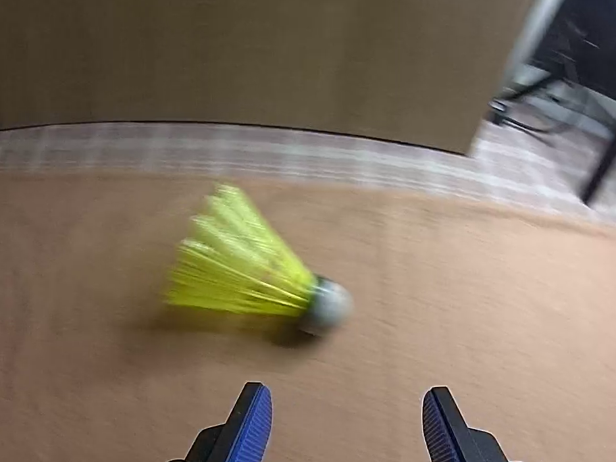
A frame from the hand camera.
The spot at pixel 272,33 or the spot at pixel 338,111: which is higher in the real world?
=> It's the spot at pixel 272,33.
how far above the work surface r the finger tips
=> The tips are 5.6 cm up.
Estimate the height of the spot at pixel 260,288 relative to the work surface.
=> It's 3.1 cm up.
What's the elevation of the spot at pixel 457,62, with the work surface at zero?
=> Its height is 7.0 cm.
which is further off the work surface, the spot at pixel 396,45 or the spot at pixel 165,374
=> The spot at pixel 396,45 is higher.
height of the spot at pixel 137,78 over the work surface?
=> It's 3.4 cm up.
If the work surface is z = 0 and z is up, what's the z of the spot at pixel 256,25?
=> It's 7.3 cm up.
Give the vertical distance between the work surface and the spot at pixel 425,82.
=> Its height is 4.9 cm.
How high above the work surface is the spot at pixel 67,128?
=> Its height is 0.0 cm.
